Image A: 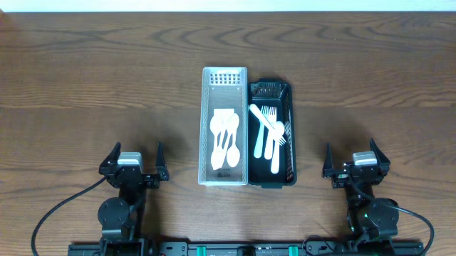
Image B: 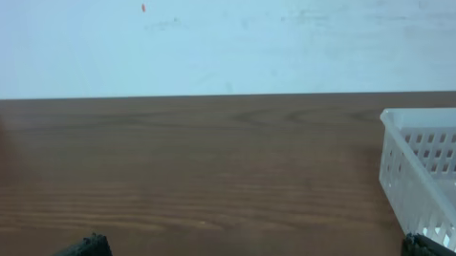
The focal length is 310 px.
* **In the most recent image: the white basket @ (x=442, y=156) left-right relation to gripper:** right
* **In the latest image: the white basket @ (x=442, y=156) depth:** 361 mm
